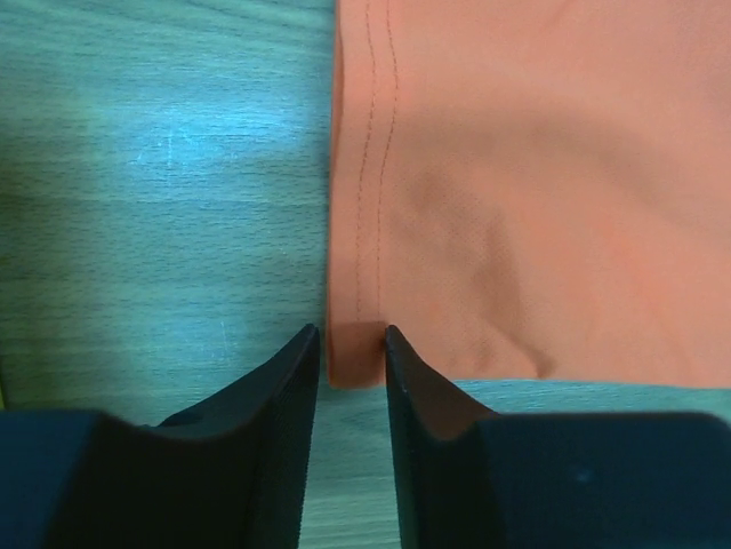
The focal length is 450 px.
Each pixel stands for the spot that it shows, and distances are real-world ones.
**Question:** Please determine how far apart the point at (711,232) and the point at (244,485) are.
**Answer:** 0.183m

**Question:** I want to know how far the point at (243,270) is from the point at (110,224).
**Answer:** 0.044m

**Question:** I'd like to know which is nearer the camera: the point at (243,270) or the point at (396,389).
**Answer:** the point at (396,389)

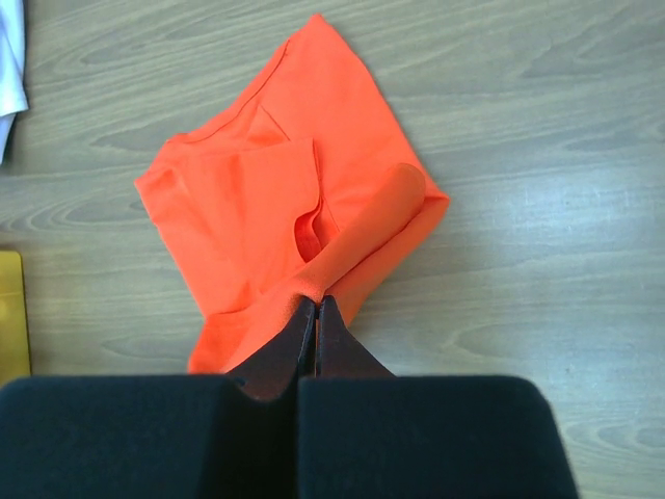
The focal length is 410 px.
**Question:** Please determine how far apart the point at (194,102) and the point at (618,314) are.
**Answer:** 0.406m

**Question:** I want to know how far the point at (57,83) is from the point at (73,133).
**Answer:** 0.063m

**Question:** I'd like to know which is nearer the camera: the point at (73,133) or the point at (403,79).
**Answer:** the point at (403,79)

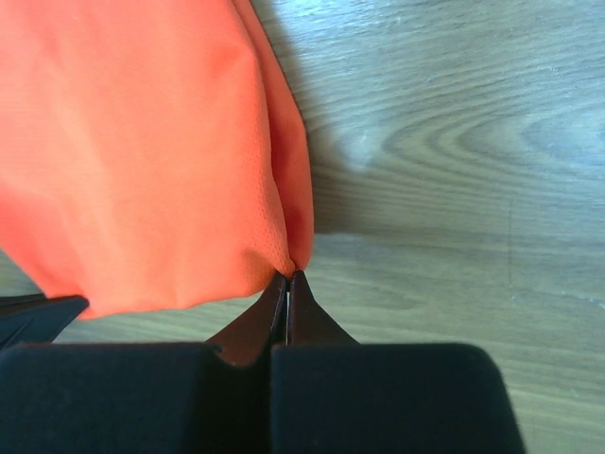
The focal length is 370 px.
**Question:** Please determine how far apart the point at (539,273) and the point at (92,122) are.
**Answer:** 0.221m

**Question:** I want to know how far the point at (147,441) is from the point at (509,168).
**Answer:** 0.137m

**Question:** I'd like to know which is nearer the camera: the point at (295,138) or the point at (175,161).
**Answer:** the point at (295,138)

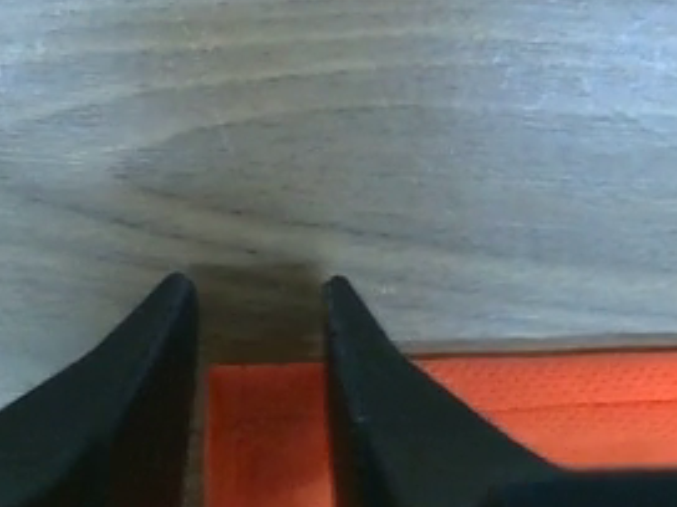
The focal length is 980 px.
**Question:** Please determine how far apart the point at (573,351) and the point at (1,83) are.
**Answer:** 0.100m

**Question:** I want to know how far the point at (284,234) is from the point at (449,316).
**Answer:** 0.030m

